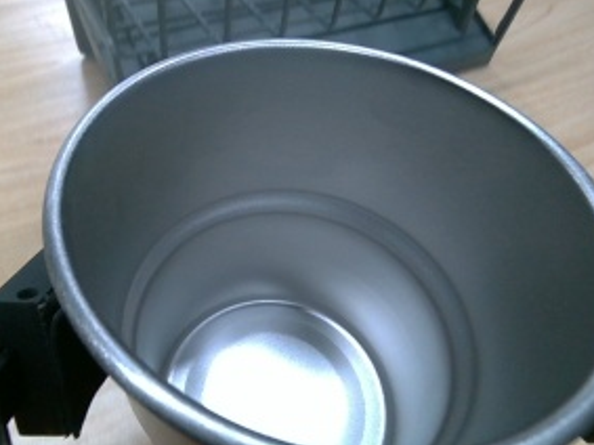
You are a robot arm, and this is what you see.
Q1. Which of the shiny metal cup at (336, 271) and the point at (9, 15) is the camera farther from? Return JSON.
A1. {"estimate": "point at (9, 15)"}

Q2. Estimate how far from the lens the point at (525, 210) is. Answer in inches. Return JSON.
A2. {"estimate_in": 3.5}

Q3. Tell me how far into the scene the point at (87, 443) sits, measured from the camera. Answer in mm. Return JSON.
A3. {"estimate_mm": 138}

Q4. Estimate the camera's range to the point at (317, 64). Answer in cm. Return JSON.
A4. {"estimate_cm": 9.7}

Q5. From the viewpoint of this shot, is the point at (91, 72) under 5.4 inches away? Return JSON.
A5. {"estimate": false}

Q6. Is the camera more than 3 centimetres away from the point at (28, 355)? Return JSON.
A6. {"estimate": true}

